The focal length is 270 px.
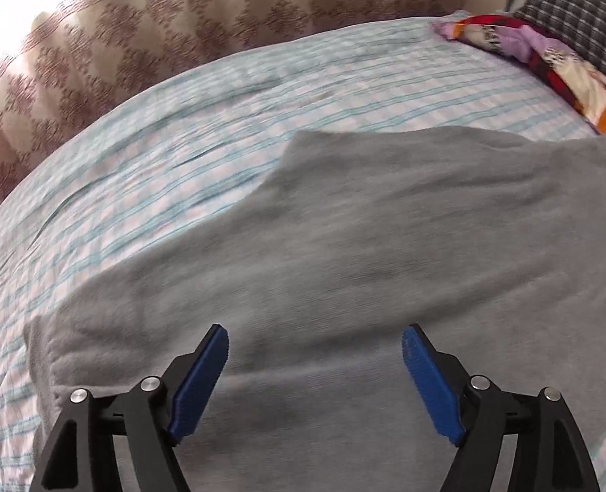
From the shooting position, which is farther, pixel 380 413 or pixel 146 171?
pixel 146 171

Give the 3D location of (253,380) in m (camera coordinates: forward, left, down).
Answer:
(0.126, 0.026, 0.067)

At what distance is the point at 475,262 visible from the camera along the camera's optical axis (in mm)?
147

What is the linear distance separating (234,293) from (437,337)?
0.11 meters

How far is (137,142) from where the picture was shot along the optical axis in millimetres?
290

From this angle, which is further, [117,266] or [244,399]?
[117,266]

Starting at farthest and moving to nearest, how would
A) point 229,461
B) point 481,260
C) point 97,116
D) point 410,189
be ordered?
point 97,116
point 410,189
point 481,260
point 229,461

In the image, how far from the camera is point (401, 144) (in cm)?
19.7

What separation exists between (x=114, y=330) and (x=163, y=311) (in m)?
0.04

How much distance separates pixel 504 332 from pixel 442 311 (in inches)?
1.78

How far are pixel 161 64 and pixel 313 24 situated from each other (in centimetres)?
42.3

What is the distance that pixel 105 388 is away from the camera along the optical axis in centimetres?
11.7

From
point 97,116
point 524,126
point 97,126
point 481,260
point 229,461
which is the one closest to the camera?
point 229,461

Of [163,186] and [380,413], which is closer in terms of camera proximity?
[380,413]

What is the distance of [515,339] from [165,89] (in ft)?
1.72

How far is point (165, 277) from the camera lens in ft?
0.53

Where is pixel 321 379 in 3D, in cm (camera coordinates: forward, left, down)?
(12.6, -0.9, 6.7)

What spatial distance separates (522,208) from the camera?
161mm

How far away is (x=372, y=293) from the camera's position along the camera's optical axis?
0.14 meters

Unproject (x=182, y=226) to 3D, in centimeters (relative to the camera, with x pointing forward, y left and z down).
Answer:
(20.6, 9.7, -1.6)

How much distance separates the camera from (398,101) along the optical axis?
0.27 meters

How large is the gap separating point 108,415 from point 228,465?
0.08 m

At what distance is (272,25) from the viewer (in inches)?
22.84
